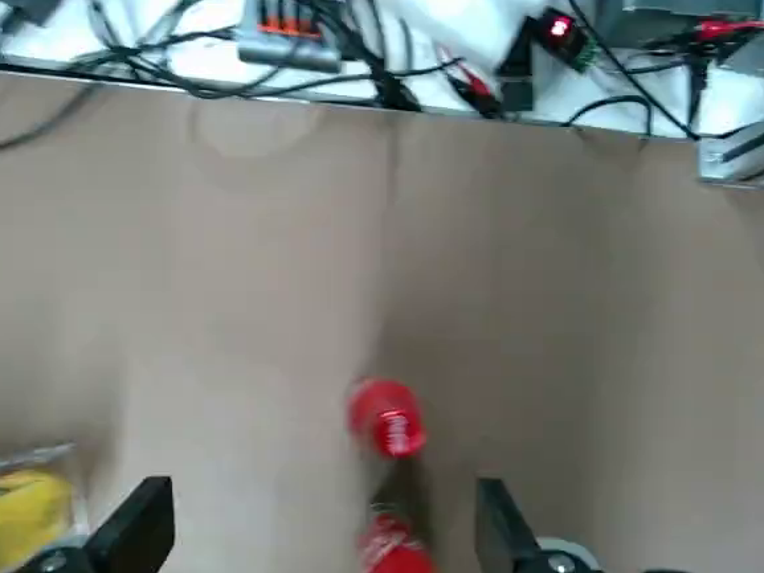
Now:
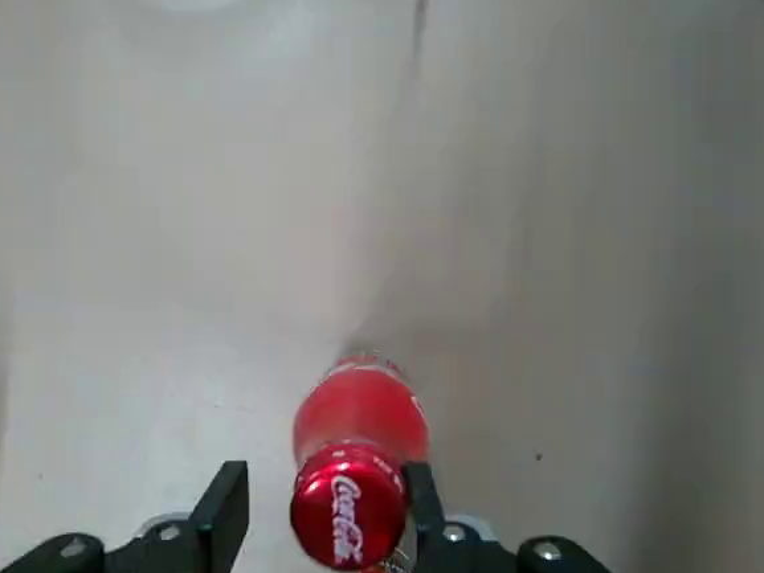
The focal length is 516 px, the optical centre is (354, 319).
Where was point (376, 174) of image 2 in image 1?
[370, 261]
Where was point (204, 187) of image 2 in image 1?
[258, 272]
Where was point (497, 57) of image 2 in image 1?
[443, 186]
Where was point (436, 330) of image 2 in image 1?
[414, 360]
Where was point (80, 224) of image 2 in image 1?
[172, 299]
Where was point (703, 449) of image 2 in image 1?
[586, 428]
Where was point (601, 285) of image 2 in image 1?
[516, 326]
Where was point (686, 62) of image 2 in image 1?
[556, 188]
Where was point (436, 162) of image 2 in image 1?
[408, 252]
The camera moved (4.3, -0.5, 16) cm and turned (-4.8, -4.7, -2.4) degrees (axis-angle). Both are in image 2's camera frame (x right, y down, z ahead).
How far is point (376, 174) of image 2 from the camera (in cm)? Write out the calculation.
Same point in image 1: (370, 261)
Lens distortion: small
With the camera's turn undone = (370, 261) rotated by (4.8, 4.7, 2.4) degrees = (416, 218)
Disparity in y = 218 − 174 = 44 px
Pixels from centre = 218 − 319 = -101 px
Depth = (focal length × move down − pixels from centre × move ahead) ÷ disparity = (516 × (-0.5) − (-101) × 16) ÷ 44 = (-258 − (-1616)) ÷ 44 = 1358 ÷ 44 = 30.9 cm
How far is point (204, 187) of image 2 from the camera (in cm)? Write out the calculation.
Same point in image 1: (258, 272)
Lens distortion: small
With the camera's turn undone = (258, 272) rotated by (4.8, 4.7, 2.4) degrees = (303, 226)
Disparity in x = 303 − 204 = 99 px
Pixels from centre = 303 − 354 = -51 px
Depth = (focal length × move right − pixels from centre × move ahead) ÷ disparity = (516 × 4.3 − (-51) × 16) ÷ 99 = (2218.8 − (-816)) ÷ 99 = 3034.8 ÷ 99 = 30.7 cm
